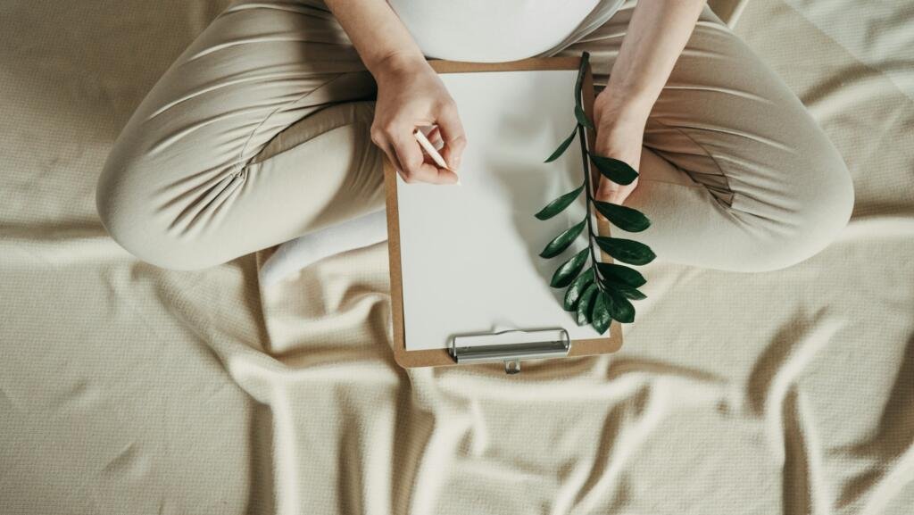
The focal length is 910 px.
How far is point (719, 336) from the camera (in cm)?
121.9
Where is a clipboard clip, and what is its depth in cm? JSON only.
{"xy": [510, 346], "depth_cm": 92.8}
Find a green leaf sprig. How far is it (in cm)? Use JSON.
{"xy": [598, 280], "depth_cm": 92.3}
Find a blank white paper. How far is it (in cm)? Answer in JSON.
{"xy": [493, 213], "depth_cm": 95.1}
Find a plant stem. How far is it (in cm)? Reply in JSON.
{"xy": [588, 204], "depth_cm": 93.6}
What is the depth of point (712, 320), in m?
1.228
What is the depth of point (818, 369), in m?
1.197
